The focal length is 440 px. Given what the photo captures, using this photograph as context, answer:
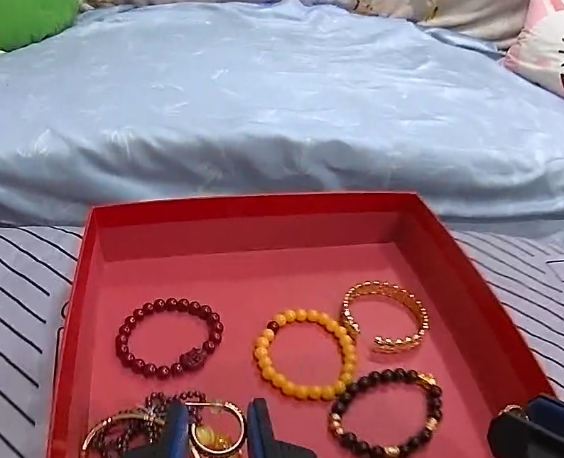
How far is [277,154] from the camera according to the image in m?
0.423

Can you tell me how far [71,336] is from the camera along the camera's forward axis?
0.194 metres

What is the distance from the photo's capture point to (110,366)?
22.8 cm

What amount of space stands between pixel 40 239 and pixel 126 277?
3.72 inches

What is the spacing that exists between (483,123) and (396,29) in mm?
554

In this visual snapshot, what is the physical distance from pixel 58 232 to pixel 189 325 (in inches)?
5.99

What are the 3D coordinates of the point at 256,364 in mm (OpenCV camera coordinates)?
(-14, 78, 243)

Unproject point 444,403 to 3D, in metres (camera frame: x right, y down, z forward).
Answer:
(0.099, 0.098, 0.231)

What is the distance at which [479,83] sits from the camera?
779mm

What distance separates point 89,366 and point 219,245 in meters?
0.132

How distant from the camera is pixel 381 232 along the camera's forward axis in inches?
13.53

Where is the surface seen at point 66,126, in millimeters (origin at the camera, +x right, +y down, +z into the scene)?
(-216, -113, 405)

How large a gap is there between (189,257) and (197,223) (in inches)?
1.11

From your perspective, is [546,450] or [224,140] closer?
[546,450]

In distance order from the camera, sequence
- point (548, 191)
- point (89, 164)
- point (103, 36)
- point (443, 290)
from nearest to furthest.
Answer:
1. point (443, 290)
2. point (89, 164)
3. point (548, 191)
4. point (103, 36)

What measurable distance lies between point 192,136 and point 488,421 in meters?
0.342

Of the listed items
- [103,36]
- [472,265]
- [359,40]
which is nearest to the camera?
[472,265]

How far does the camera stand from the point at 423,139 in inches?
18.45

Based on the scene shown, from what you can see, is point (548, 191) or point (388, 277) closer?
point (388, 277)

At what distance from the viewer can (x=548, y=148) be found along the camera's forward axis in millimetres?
538

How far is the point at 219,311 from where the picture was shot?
0.273 meters

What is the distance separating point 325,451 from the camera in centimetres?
20.2

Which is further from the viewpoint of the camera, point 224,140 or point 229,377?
point 224,140
